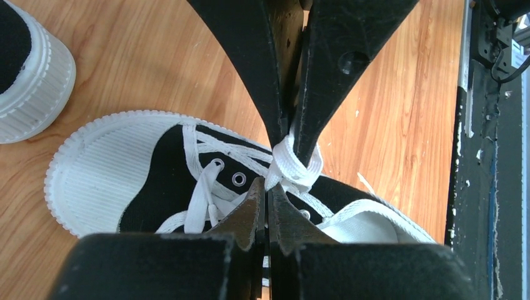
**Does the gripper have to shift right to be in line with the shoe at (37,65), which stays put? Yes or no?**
No

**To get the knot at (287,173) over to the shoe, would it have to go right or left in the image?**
Left

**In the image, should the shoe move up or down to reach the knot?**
Down

